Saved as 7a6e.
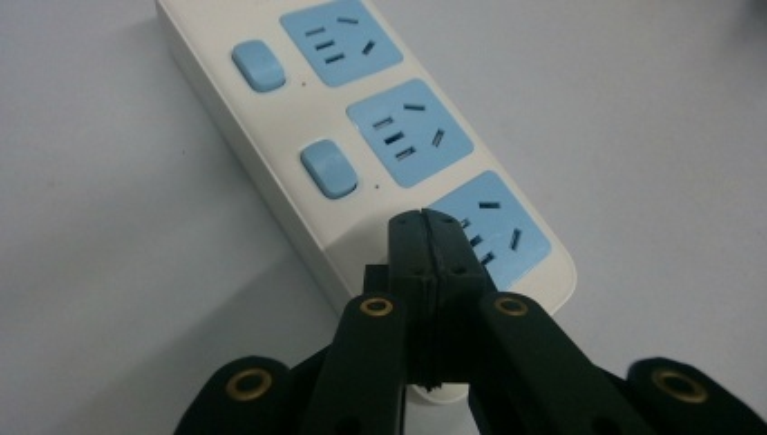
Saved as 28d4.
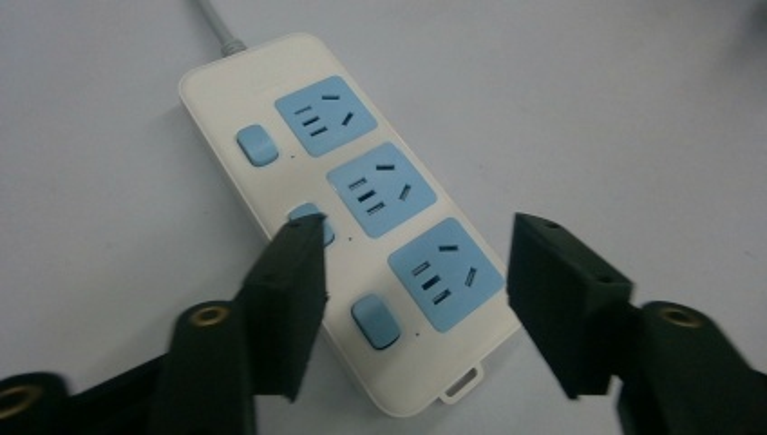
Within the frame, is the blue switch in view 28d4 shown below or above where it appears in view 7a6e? below
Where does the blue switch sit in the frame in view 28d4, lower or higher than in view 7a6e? lower
